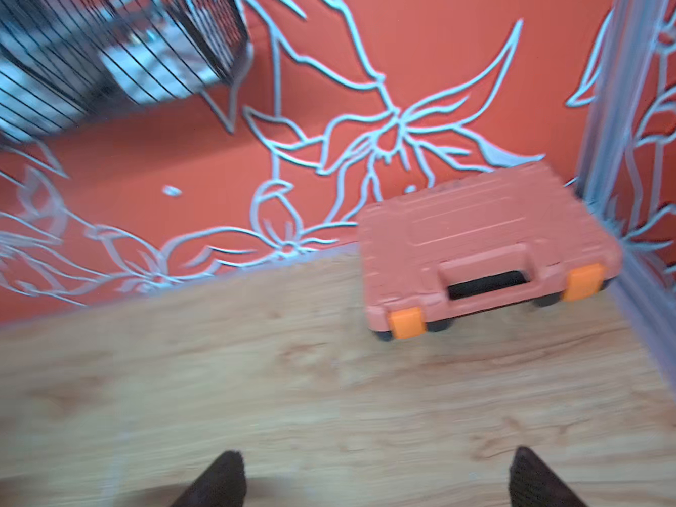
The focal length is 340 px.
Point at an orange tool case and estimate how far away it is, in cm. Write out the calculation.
Position in the image: (480, 246)
Edge pixels: (361, 274), (598, 221)
Size in the image = sqrt((598 - 361)**2 + (274 - 221)**2) = 243 px
Physical size ~ 26.4 cm
Depth = focal length * physical size / size in the image = 340 * 26.4 / 243 = 36.9 cm
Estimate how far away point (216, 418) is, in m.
0.378
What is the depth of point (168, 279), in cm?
58.5
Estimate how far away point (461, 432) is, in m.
0.314
